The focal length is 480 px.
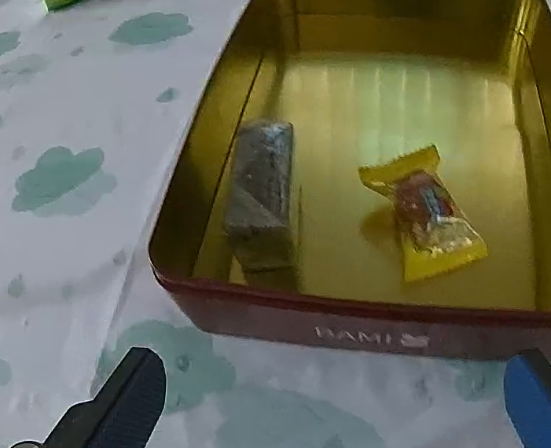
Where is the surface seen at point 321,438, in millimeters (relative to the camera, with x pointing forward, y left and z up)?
(179, -17, -85)

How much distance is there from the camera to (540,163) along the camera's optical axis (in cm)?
23.2

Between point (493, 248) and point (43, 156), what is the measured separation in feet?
0.902

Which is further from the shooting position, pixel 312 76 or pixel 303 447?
pixel 312 76

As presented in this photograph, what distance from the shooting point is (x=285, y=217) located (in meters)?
0.194

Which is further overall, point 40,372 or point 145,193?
point 145,193

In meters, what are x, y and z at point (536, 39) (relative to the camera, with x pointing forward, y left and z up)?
(0.254, -0.159, 0.116)

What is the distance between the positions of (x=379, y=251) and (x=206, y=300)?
87mm

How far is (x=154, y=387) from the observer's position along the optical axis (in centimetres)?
10.7

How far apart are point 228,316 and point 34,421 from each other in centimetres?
11.5

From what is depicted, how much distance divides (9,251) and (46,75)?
0.165m

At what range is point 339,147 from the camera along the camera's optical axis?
25.8 centimetres

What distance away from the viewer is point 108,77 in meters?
0.328

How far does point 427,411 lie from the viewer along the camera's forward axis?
0.583 feet

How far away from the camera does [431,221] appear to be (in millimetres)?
200

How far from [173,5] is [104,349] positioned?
284 mm

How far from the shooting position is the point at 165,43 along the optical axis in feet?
1.113

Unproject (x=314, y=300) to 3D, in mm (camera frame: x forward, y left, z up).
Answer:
(162, -13, -26)

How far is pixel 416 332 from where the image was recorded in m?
0.165

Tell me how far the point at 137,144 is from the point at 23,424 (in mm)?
171

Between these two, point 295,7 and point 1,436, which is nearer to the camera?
point 1,436

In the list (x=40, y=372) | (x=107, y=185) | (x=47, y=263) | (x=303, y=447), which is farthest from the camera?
(x=107, y=185)

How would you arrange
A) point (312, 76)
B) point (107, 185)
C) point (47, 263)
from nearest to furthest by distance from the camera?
point (47, 263) → point (107, 185) → point (312, 76)
